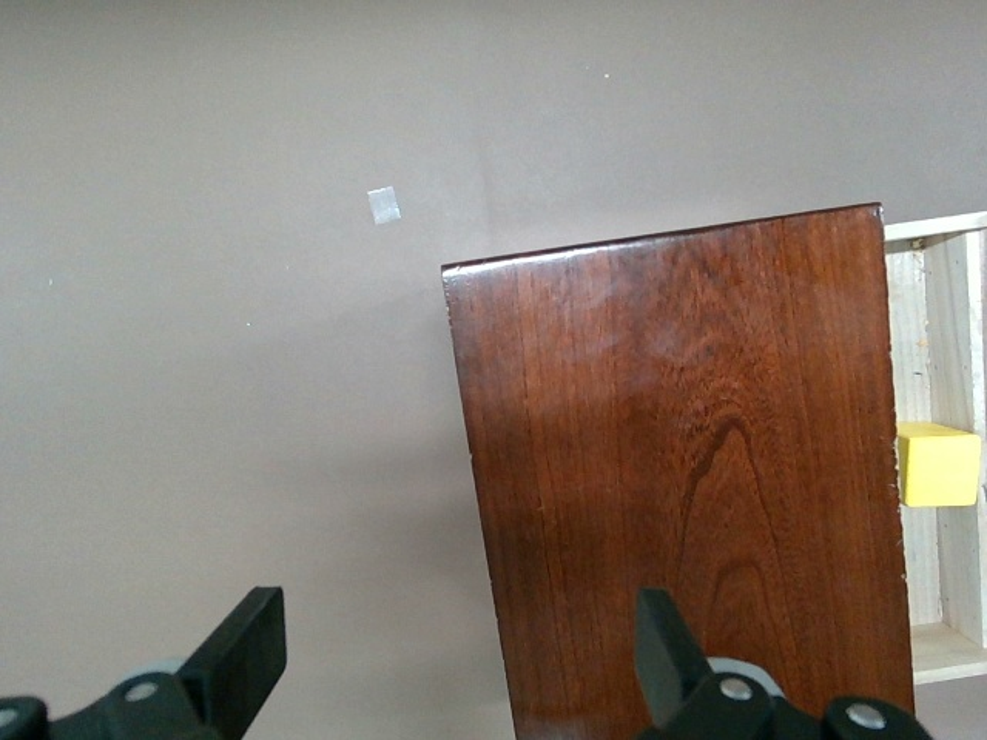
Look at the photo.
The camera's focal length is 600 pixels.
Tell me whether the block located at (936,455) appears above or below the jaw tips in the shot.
above
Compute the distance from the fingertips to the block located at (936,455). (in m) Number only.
0.394
